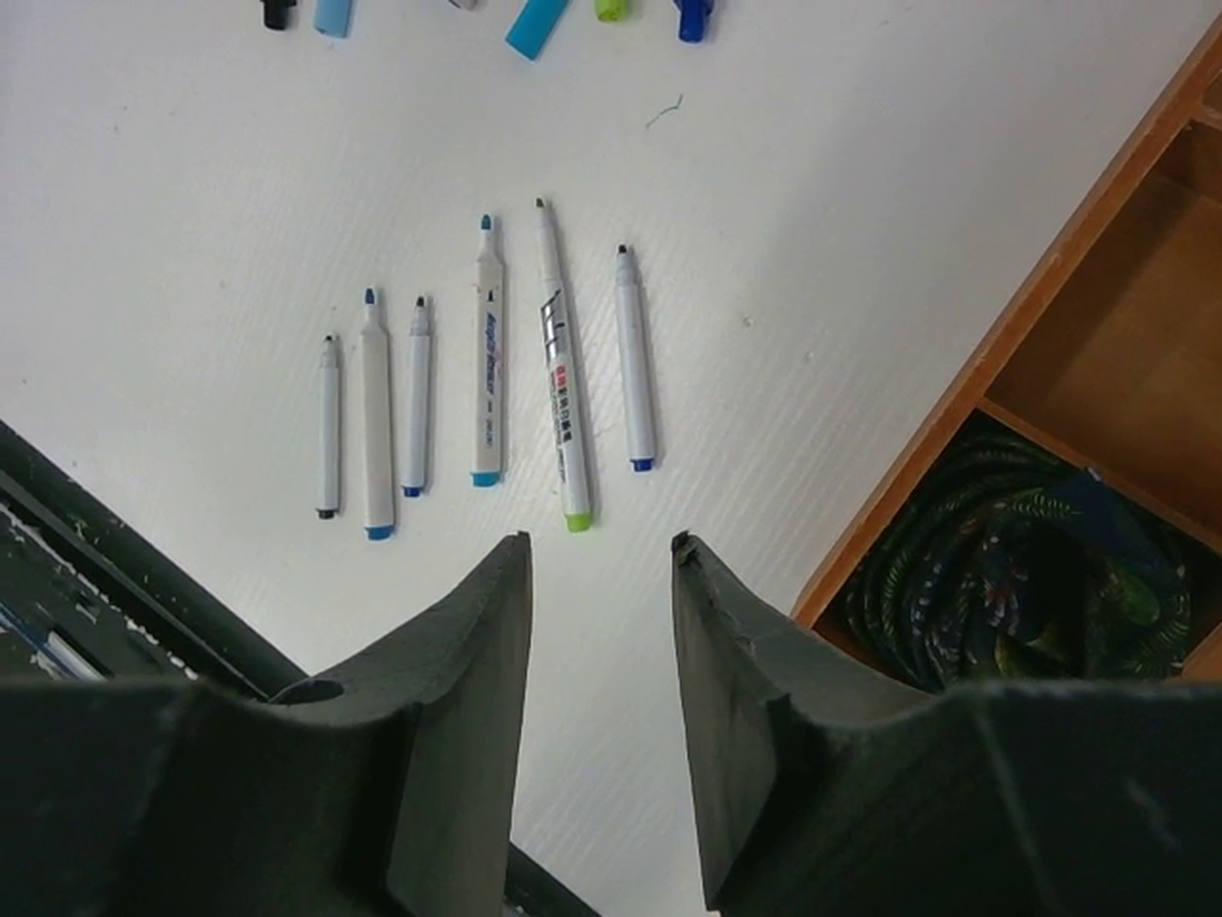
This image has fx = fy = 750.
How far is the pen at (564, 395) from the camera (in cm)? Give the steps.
Actual size ≈ 13.3 cm
Edges: (541, 199), (580, 531)
Apparent size = √((580 − 541)² + (531 − 199)²) = 334 px
Distance = focal length × actual size / apparent size = 750 × 13.3 / 334 = 29.9 cm
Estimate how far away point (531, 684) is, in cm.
32.5
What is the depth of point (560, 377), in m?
0.294
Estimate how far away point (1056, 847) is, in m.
0.030
